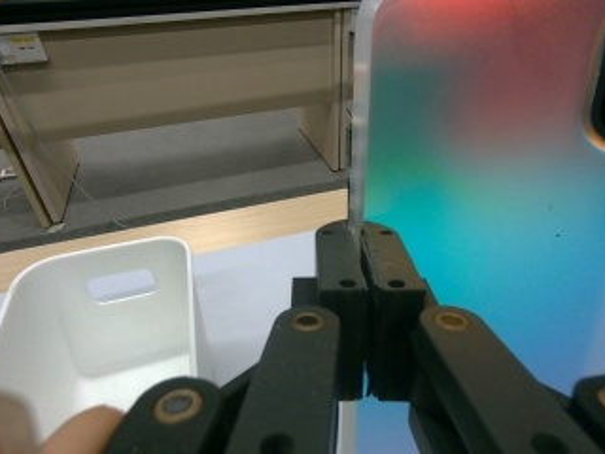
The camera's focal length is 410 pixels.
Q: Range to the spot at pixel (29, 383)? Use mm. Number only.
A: 217
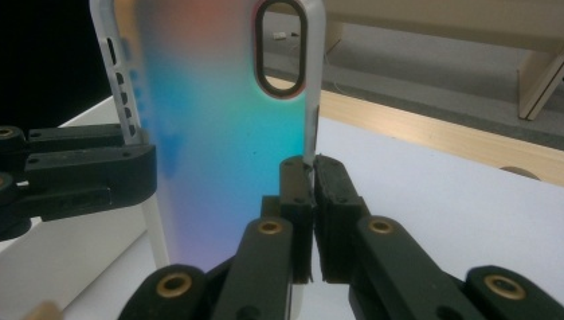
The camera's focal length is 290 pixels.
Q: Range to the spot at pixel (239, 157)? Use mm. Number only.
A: 115
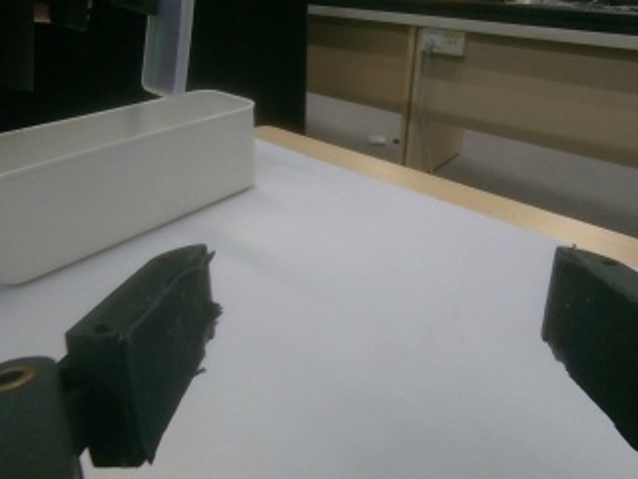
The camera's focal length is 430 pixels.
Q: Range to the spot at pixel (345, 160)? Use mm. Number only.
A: 617
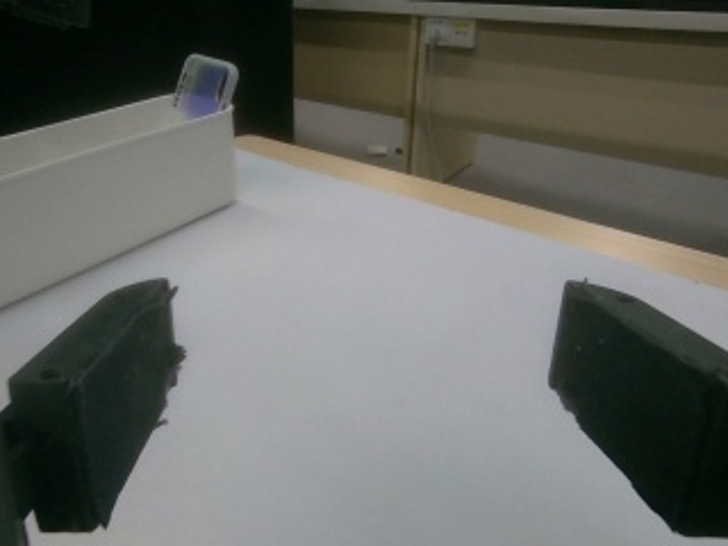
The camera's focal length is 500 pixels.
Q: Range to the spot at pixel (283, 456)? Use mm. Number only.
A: 246
